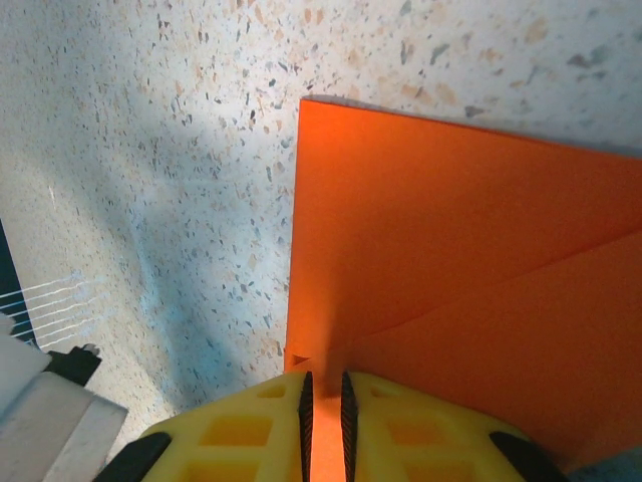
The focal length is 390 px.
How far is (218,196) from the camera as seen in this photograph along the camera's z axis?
0.12 metres

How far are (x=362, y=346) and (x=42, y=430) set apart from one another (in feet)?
0.23

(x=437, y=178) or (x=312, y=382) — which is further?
(x=312, y=382)

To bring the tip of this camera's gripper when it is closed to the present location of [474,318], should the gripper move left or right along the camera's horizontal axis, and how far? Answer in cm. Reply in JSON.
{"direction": "right", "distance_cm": 2.4}

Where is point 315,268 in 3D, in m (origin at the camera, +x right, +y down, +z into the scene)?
(-0.002, 0.005, 0.089)

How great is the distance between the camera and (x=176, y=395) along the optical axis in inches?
7.45

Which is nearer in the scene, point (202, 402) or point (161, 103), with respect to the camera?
point (161, 103)

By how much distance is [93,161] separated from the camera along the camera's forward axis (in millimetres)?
188

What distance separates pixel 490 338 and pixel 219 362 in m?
0.11

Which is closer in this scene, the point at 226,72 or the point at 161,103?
the point at 226,72

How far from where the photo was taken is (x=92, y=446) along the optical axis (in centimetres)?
8.7

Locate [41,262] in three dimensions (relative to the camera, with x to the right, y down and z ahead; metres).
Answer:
(-0.274, 0.017, 0.379)

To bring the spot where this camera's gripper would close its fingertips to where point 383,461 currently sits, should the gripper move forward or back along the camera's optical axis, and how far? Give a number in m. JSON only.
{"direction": "back", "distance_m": 0.037}

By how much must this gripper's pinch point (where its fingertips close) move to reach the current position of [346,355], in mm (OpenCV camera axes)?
(4, -9, -4)

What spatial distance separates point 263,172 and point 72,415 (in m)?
0.07

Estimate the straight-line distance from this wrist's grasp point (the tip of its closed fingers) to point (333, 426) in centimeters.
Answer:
1.3

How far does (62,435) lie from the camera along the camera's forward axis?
0.278 ft

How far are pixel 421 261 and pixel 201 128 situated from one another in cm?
7.7

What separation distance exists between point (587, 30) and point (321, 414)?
9.4 cm

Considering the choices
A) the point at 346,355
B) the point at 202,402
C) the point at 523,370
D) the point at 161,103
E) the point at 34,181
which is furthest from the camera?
the point at 34,181

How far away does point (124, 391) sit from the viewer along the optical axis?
0.870 ft

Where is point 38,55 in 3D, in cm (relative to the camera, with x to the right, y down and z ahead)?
(-15.2, -10.1, 20.8)

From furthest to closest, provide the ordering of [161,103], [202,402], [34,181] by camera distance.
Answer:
[34,181] → [202,402] → [161,103]

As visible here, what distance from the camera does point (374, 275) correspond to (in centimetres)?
7.7

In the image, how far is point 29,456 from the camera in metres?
0.08

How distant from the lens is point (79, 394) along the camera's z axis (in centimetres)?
9.4
